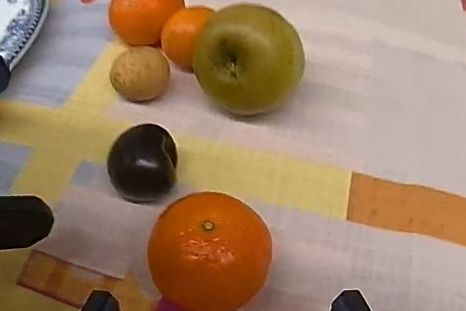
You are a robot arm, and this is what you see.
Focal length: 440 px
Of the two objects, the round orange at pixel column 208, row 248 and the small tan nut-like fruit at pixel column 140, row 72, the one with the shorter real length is the small tan nut-like fruit.
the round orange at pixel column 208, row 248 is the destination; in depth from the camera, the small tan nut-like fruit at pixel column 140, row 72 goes closer
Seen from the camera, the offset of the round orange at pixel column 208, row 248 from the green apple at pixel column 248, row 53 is 1.4 cm left, 7.1 cm down and 4.4 cm back.
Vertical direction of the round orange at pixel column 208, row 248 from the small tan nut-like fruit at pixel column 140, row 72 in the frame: down
